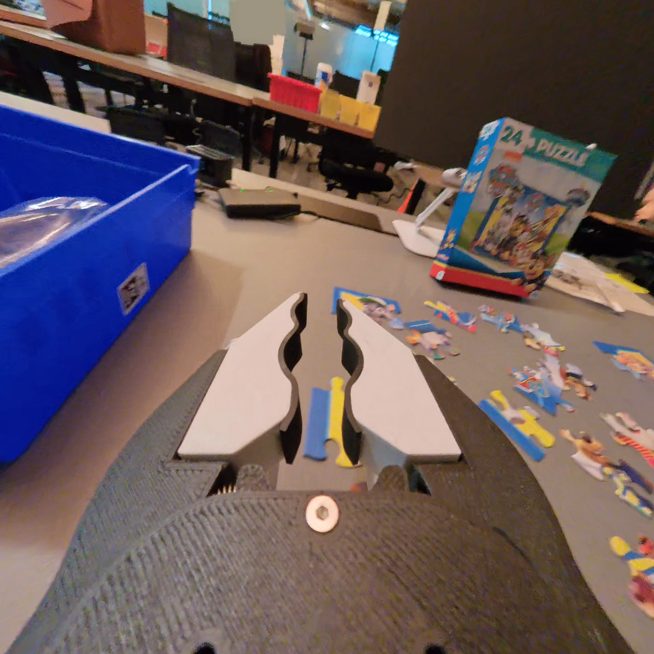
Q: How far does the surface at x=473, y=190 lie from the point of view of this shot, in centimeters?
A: Its depth is about 37.7 cm.
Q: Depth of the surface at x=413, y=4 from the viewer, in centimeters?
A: Its depth is about 36.3 cm.
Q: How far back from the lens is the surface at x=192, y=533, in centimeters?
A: Depth: 4.8 cm.
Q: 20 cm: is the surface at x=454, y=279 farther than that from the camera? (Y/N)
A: Y
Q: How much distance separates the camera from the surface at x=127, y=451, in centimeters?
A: It's about 6.7 cm away.
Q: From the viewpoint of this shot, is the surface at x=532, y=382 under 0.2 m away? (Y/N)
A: N
